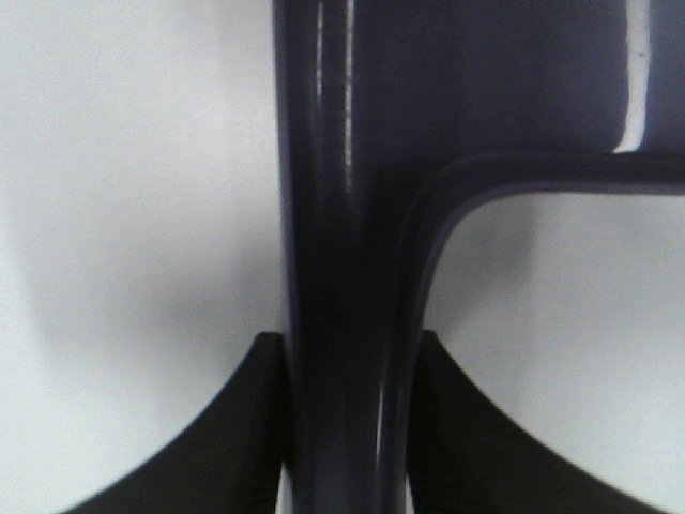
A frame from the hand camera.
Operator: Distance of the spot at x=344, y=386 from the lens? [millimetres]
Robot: Estimated at 116 mm.
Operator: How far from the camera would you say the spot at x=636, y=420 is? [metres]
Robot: It's about 0.130 m away.
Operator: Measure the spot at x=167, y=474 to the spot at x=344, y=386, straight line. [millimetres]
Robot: I get 53 mm.
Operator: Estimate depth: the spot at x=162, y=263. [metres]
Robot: Somewhere near 0.115 m.
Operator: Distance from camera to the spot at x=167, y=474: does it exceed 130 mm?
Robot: No
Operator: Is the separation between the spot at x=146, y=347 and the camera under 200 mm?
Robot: Yes
